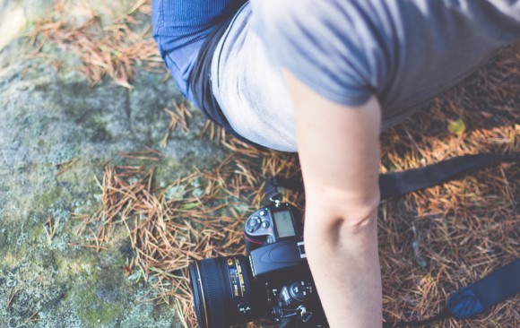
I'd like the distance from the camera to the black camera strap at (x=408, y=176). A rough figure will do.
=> 38 in
